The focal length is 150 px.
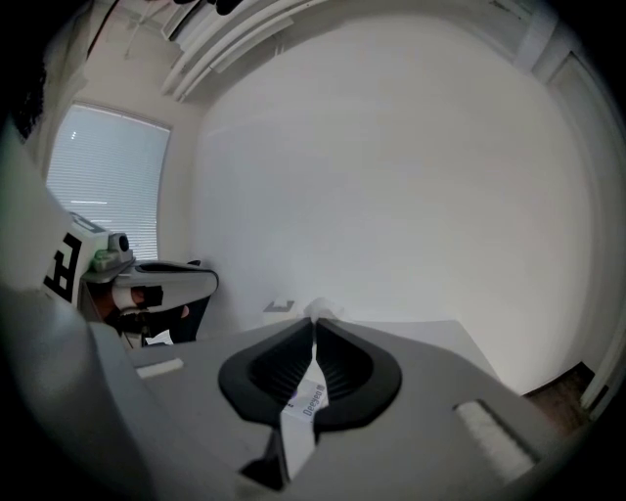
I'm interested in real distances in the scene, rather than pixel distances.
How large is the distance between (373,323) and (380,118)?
0.817m

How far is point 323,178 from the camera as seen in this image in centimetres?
56.2

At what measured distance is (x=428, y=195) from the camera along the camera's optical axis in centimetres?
41.2

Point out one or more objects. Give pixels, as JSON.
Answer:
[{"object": "wipe", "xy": [320, 309]}]

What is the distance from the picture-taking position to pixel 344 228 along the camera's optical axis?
547mm

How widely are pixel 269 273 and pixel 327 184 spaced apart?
0.494 meters

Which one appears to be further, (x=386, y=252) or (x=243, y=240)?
(x=243, y=240)

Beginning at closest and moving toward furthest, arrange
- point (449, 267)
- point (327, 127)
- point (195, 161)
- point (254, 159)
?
point (449, 267) < point (327, 127) < point (254, 159) < point (195, 161)

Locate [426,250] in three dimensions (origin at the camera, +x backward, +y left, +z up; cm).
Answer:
(-43.2, -37.7, -0.9)

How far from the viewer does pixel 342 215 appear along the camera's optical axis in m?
0.545

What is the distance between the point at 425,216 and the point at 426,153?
23.3cm

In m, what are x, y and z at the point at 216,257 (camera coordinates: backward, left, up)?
(-0.875, 0.664, -0.063)

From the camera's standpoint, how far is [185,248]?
101.2 cm

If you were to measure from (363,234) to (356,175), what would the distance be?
22.3 centimetres

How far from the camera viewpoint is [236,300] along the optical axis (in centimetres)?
81.8

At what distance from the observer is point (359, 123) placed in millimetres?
477

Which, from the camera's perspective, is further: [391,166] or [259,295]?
[259,295]

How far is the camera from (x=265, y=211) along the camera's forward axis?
0.694 m
